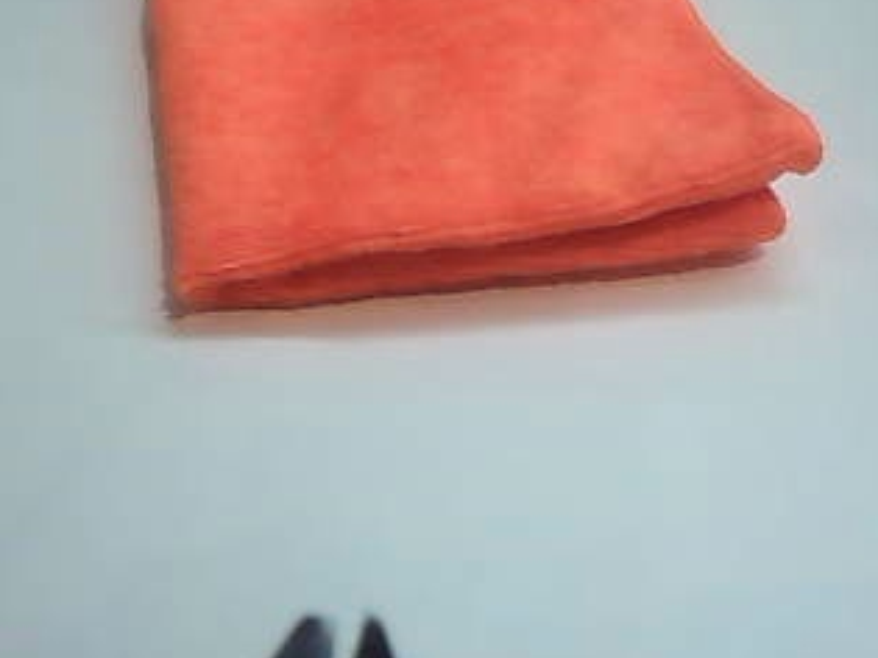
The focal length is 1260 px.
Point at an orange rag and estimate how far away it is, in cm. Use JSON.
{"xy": [425, 90], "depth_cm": 31.6}
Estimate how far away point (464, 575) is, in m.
0.233
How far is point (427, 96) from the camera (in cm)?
31.3
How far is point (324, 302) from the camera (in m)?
0.284
